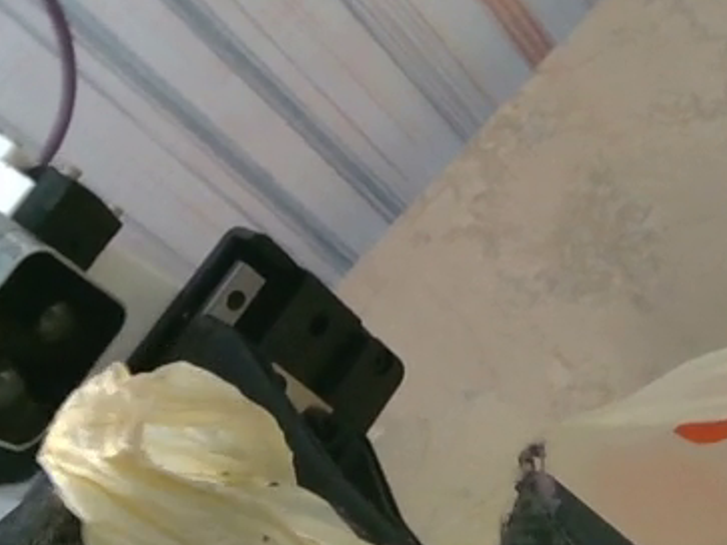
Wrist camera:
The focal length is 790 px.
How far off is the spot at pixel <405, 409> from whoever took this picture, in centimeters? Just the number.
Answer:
61.3
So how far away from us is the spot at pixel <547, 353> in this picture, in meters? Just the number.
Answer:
0.559
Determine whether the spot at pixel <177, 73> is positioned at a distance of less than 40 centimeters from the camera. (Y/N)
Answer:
N.
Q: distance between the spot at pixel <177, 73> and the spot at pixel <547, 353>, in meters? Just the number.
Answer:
0.398
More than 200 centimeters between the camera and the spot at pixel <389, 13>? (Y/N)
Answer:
N.
